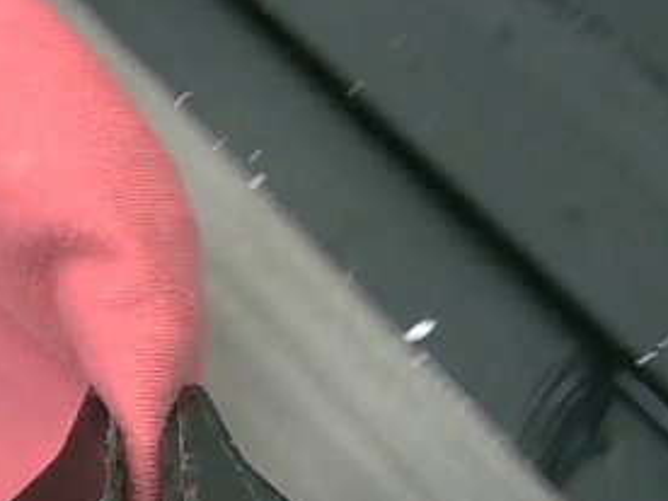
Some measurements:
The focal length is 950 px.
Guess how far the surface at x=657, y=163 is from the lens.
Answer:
That's 272 millimeters.
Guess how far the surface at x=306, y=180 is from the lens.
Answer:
That's 277 millimeters.
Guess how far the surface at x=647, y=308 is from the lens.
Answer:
That's 262 millimeters.
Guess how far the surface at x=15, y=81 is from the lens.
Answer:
That's 149 millimeters.
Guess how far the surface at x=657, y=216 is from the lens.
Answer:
That's 268 millimeters.
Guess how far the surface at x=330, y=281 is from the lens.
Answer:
That's 267 millimeters.
